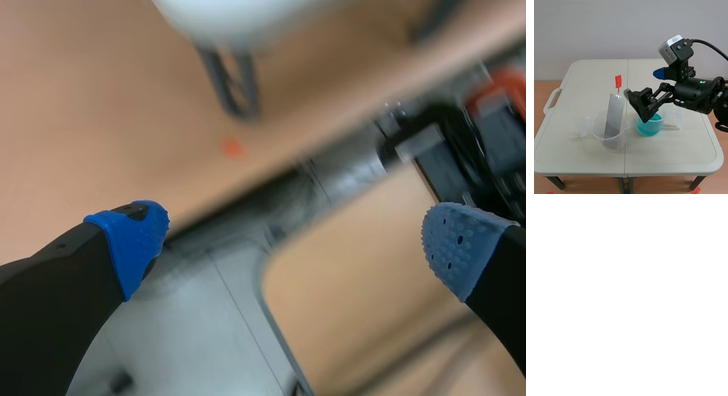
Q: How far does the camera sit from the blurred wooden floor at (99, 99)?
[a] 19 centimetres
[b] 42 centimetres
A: b
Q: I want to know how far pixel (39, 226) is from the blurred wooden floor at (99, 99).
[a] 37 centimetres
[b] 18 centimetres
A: b
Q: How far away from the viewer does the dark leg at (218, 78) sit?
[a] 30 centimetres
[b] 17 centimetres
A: a
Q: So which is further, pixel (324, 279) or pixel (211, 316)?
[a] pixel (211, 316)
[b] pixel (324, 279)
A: a
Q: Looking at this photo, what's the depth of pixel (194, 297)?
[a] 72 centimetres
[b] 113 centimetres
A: b
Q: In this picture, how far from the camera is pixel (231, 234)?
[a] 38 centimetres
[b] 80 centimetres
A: b
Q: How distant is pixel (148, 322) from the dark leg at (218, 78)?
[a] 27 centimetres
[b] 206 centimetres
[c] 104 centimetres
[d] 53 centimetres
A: c
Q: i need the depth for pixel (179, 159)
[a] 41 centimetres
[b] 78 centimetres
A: a
